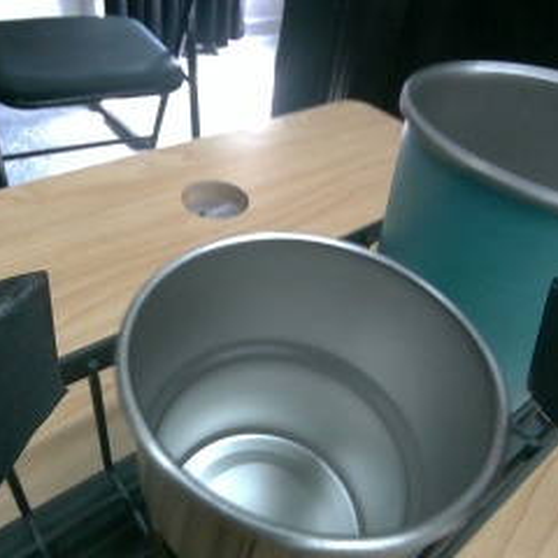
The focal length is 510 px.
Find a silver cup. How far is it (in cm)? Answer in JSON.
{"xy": [342, 331], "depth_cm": 14.3}
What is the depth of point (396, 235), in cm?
14.8
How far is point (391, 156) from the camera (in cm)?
45.4
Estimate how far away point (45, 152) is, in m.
1.277
